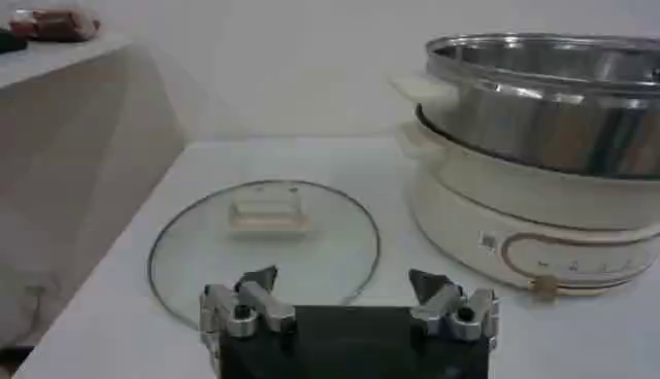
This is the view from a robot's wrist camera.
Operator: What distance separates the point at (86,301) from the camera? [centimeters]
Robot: 36.2
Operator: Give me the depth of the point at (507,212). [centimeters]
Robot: 32.8
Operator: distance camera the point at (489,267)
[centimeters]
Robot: 36.6
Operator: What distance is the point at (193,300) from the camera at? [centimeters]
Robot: 36.2
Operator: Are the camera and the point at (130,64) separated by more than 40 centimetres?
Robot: yes
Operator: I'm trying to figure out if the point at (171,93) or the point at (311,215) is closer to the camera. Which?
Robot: point at (311,215)
